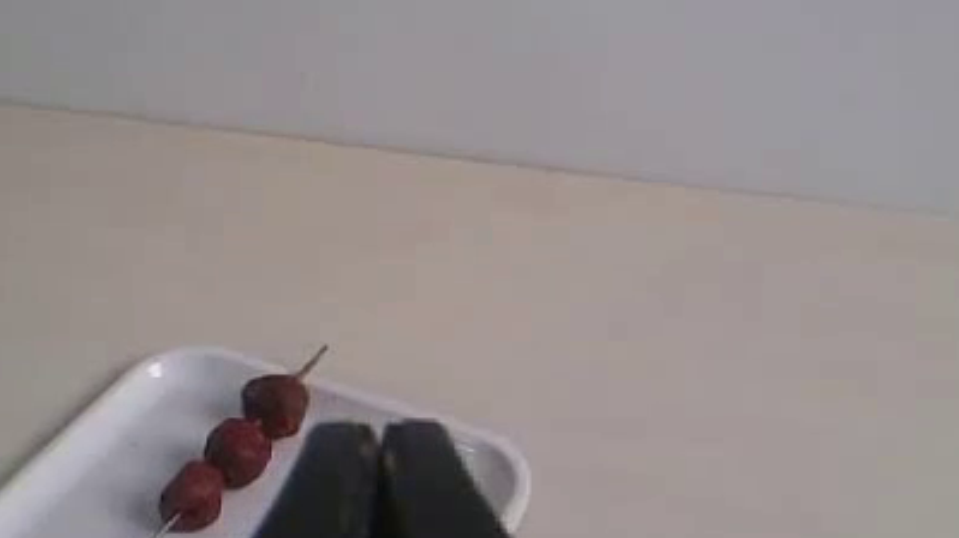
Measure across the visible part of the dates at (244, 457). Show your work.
Actual size ≈ 2.6 cm
Opposite edges: (218, 425), (259, 476)
Size in the image = √((259 − 218)² + (476 − 425)²) = 65 px
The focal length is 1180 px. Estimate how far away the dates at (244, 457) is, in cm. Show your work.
Distance from the camera = focal length × actual size ÷ size in the image = 1180 × 2.6 ÷ 65 = 47.2 cm
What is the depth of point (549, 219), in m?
0.63
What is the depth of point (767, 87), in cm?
59.6
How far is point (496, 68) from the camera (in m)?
0.65
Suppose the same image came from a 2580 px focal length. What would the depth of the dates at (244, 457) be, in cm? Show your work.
Distance from the camera = focal length × actual size ÷ size in the image = 2580 × 2.6 ÷ 65 = 103.2 cm
